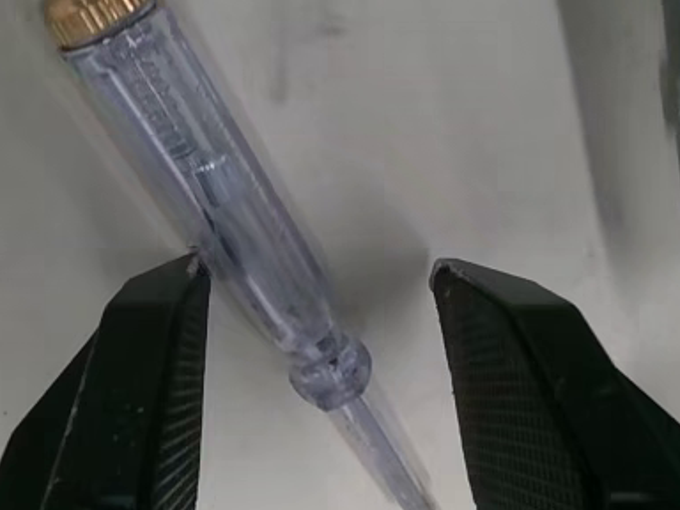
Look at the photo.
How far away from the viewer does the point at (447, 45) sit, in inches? 3.5in
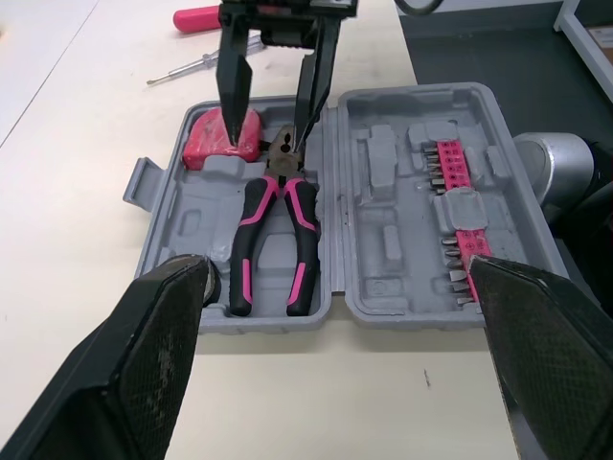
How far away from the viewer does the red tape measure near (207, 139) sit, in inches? 11.3in
